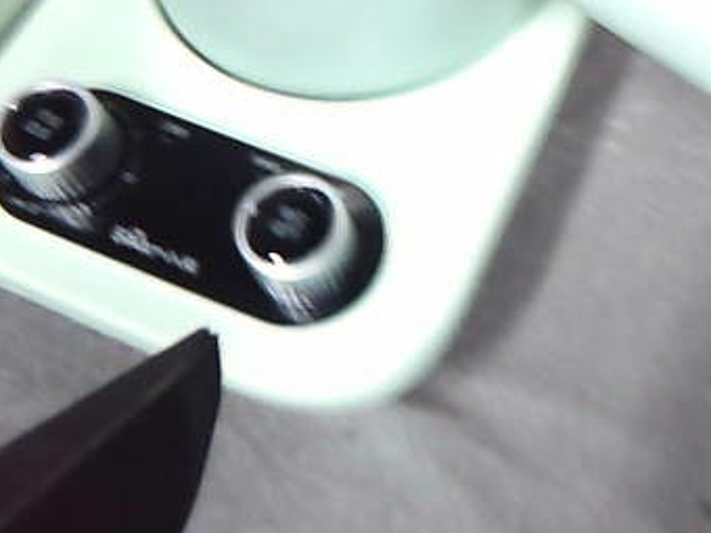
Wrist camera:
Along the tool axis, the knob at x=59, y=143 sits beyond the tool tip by 0.16 m.
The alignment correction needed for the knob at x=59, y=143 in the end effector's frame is 0.13 m to the left and 0.04 m down.
